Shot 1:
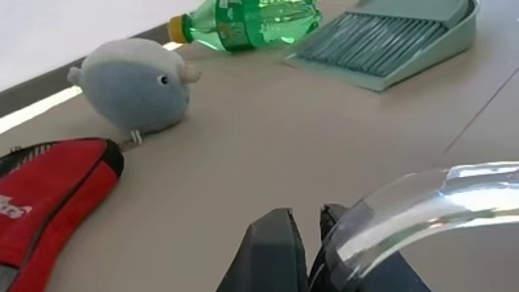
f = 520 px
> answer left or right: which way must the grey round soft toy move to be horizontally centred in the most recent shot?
Right
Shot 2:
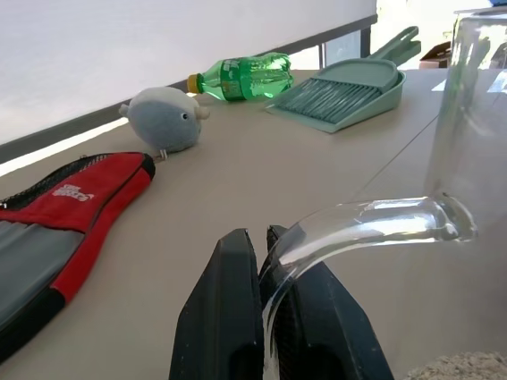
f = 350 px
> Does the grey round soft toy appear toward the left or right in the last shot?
Left
